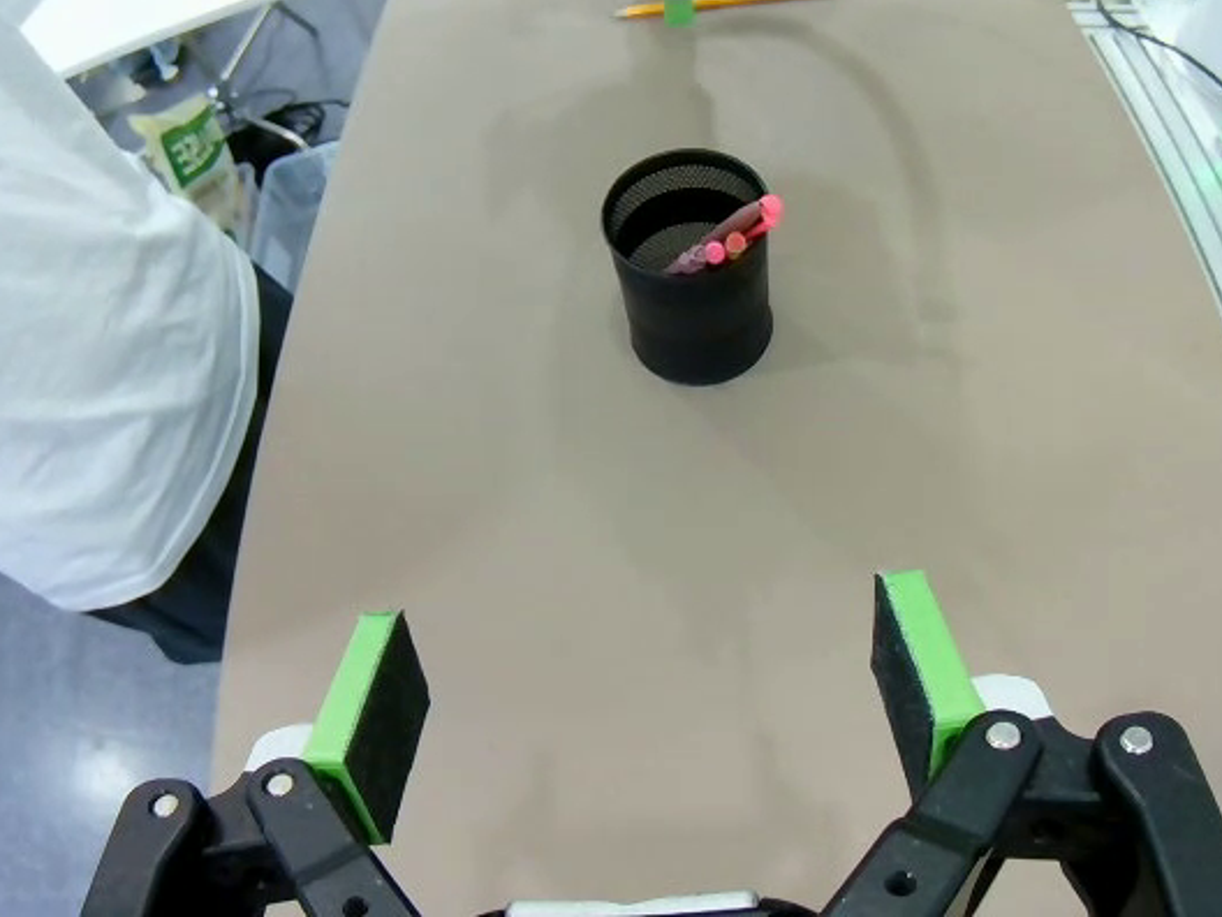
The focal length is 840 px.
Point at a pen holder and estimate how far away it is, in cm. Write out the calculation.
Location: (702, 327)
Opposite edges: (680, 152), (693, 383)
Size in the image = sqrt((693 - 680)^2 + (383 - 152)^2) = 231 px
Physical size ≈ 12.4 cm
Depth = focal length * physical size / size in the image = 840 * 12.4 / 231 = 45.1 cm
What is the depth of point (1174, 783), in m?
0.08
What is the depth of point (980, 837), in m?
0.07
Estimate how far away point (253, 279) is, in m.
0.71
